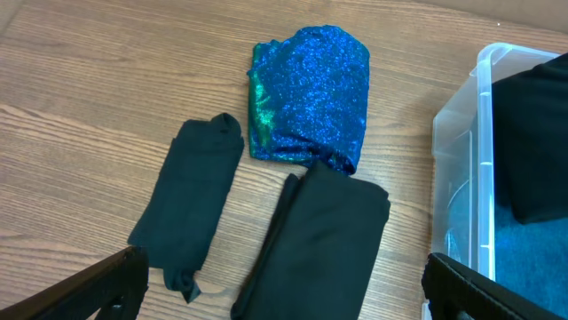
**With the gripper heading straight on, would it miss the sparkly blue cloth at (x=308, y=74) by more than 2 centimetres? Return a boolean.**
true

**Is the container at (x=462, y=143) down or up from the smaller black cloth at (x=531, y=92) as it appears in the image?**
down

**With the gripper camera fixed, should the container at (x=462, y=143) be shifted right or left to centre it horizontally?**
left

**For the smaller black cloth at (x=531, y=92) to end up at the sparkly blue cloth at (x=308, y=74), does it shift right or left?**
left

